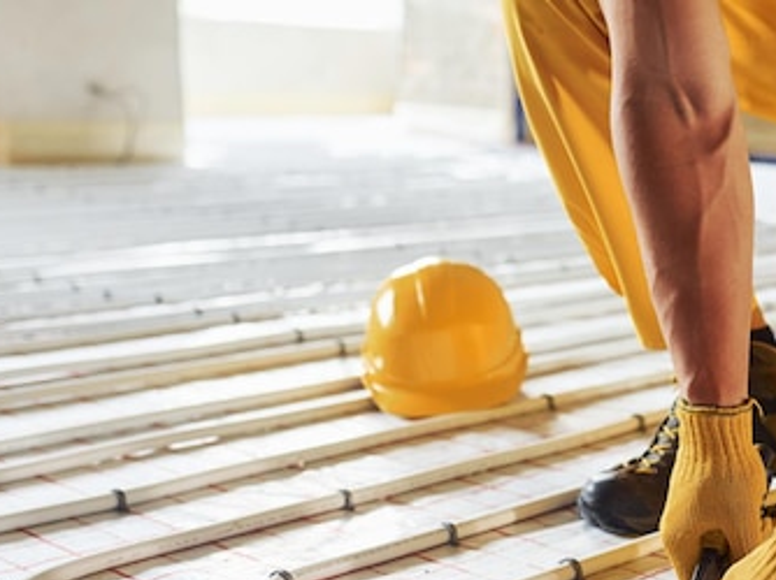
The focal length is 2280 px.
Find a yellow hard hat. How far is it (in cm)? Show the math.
Position in the image: (442, 342)
Endpoints: (368, 332), (526, 353)
Size in the image = √((526 − 368)² + (353 − 332)²) = 159 px
Actual size ≈ 21.0 cm
Distance = focal length × actual size ÷ size in the image = 2280 × 21.0 ÷ 159 = 301.1 cm
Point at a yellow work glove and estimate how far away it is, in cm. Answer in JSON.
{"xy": [712, 488], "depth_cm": 227.1}
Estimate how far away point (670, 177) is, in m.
2.260
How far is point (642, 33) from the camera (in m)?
2.230
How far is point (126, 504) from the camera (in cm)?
257.4
